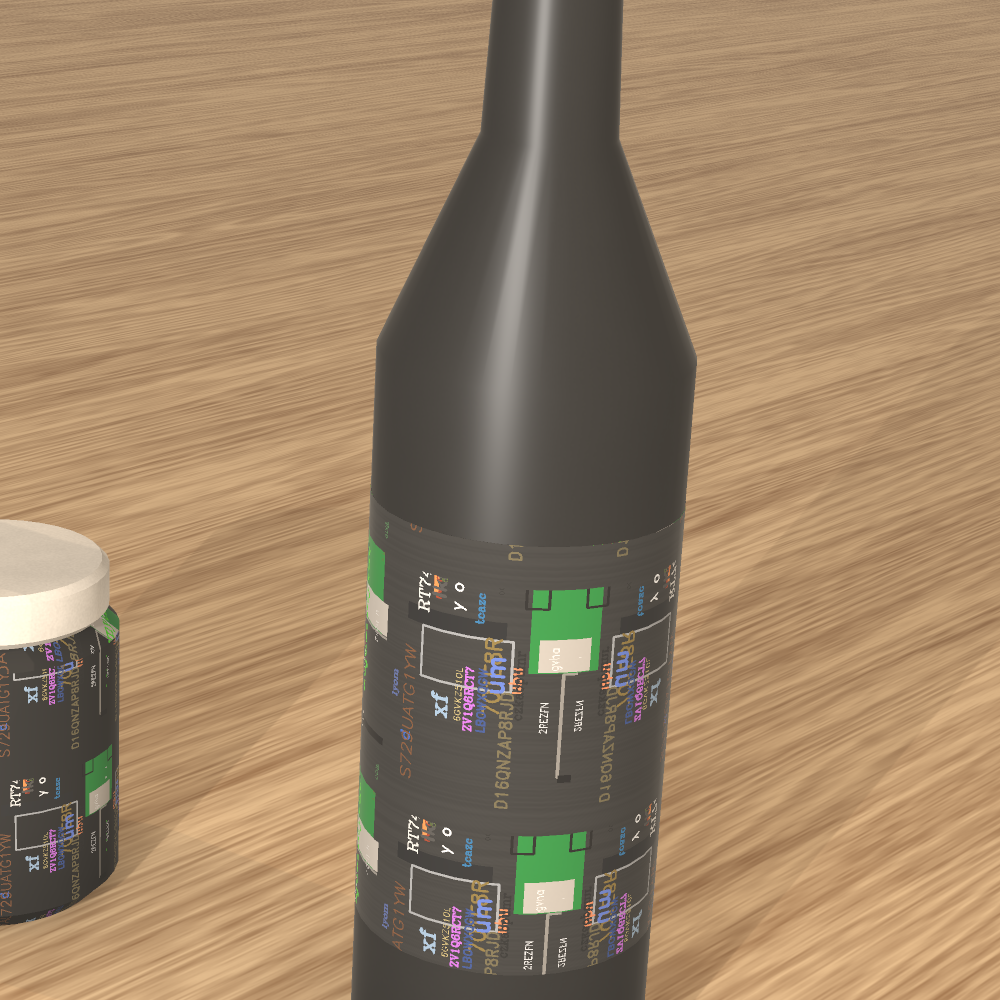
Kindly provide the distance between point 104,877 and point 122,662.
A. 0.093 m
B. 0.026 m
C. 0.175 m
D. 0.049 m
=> C
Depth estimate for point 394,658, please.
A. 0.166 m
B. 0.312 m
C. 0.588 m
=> C
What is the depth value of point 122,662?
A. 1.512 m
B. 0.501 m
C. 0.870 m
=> C
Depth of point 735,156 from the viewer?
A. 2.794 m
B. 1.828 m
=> B
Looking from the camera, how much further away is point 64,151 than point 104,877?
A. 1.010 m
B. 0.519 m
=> A
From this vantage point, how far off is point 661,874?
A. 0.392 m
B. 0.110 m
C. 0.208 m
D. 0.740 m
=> D
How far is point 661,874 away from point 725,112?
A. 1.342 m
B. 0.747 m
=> A
